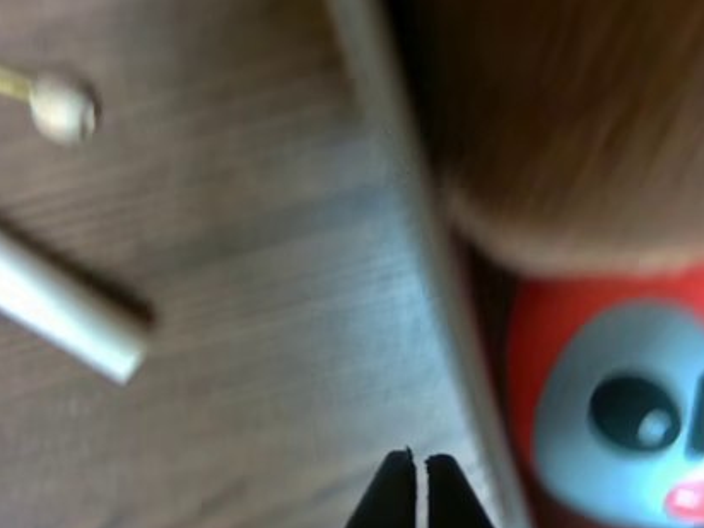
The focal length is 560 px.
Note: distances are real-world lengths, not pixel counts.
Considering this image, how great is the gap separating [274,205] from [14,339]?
9.1 cm

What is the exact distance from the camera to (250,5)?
12.2 centimetres

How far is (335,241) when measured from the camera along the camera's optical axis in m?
0.149

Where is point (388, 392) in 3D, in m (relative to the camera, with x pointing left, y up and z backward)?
(-0.012, -0.041, -0.176)

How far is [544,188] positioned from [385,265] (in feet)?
0.286

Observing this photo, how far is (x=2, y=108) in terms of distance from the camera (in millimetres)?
138

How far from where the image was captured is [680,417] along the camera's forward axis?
74 millimetres

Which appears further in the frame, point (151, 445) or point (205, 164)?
point (151, 445)

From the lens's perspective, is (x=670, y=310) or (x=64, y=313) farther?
(x=64, y=313)

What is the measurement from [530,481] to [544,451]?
0.48 inches

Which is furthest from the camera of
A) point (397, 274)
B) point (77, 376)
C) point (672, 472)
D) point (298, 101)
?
point (77, 376)

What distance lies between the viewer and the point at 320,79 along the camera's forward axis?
128mm

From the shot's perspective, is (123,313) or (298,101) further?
(123,313)

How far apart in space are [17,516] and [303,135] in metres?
0.187

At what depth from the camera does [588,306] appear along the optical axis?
8.4 cm

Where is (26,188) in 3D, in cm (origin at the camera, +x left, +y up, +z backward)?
(7.9, 1.8, -14.8)

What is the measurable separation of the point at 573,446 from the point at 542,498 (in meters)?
0.019

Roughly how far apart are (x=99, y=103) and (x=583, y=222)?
0.115 metres

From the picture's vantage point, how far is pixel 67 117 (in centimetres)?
13.5

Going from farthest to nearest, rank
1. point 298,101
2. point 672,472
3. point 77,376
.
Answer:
point 77,376, point 298,101, point 672,472

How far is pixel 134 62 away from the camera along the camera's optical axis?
0.130 meters

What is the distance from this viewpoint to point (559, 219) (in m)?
0.066

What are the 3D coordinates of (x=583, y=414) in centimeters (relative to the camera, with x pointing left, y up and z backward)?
(-3.6, -2.4, -8.2)
